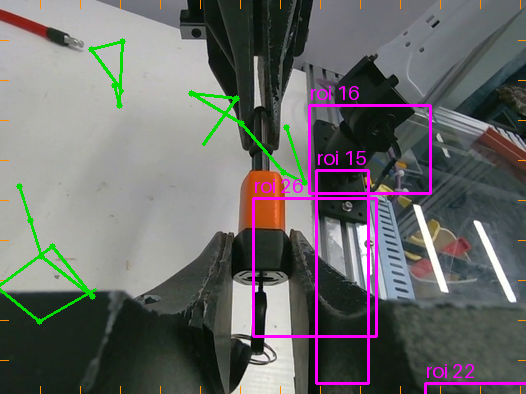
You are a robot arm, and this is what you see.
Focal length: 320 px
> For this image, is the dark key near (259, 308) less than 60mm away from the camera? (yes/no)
No
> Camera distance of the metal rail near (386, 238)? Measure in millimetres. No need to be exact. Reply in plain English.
Around 414mm.
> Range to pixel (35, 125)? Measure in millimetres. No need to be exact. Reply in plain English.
Close to 351mm.
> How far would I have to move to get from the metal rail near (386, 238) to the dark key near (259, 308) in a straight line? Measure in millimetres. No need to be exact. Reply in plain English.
approx 329mm
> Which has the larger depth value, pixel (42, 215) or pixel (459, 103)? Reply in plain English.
That would be pixel (459, 103).
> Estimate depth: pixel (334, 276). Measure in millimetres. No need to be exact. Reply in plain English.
The depth is 91mm.
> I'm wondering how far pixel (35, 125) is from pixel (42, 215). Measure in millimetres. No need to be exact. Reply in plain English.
The distance is about 125mm.
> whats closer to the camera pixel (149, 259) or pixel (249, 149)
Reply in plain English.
Pixel (249, 149) is nearer.
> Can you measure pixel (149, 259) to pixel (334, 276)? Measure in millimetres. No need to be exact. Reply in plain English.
243mm
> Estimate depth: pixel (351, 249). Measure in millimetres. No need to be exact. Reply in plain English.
Depth: 385mm.
